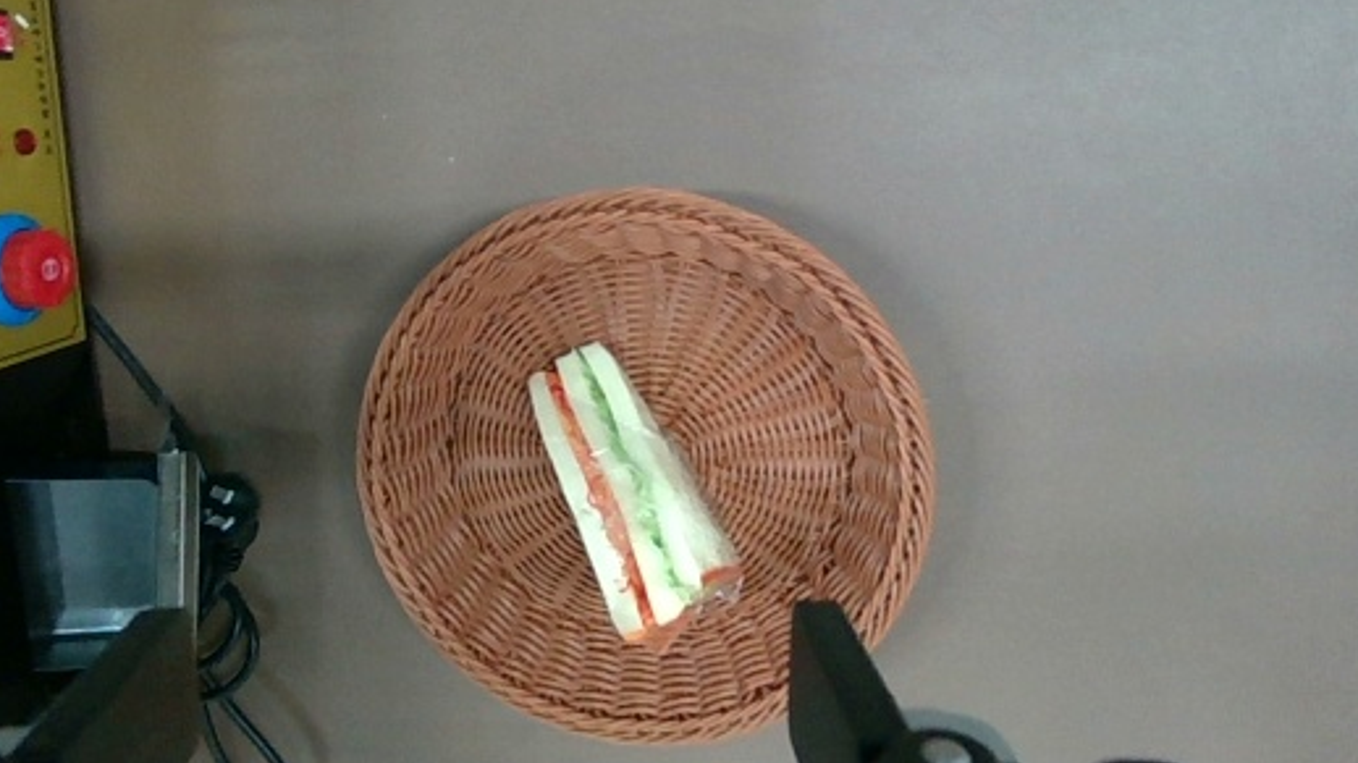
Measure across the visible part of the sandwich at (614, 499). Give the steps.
Real size ≈ 6.1 cm
Edge pixels: (574, 523), (683, 460)
Size in the image = √((683 − 574)² + (523 − 460)²) = 126 px
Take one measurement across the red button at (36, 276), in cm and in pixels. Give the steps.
Real size ≈ 4.1 cm
Edge pixels: (36, 229), (36, 308)
Size in the image = 308 − 229 = 79 px
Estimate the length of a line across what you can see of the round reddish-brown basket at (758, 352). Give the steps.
Real size ≈ 28.8 cm
Edge pixels: (422, 625), (865, 298)
Size in the image = √((865 − 422)² + (625 − 298)²) = 551 px
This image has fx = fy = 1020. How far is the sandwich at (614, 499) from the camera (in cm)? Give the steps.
Depth = focal length × real size ÷ size in the image = 1020 × 6.1 ÷ 126 = 49.4 cm
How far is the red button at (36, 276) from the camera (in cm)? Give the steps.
Depth = focal length × real size ÷ size in the image = 1020 × 4.1 ÷ 79 = 52.9 cm
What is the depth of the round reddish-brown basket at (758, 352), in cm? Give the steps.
Depth = focal length × real size ÷ size in the image = 1020 × 28.8 ÷ 551 = 53.3 cm
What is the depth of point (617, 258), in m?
0.53
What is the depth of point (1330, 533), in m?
0.52
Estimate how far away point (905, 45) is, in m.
0.51
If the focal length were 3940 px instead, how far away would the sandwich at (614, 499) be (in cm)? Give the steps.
Depth = focal length × real size ÷ size in the image = 3940 × 6.1 ÷ 126 = 190.7 cm
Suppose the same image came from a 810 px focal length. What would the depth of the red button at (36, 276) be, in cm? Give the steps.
Depth = focal length × real size ÷ size in the image = 810 × 4.1 ÷ 79 = 42.0 cm
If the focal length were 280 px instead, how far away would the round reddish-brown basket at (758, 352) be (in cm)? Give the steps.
Depth = focal length × real size ÷ size in the image = 280 × 28.8 ÷ 551 = 14.6 cm
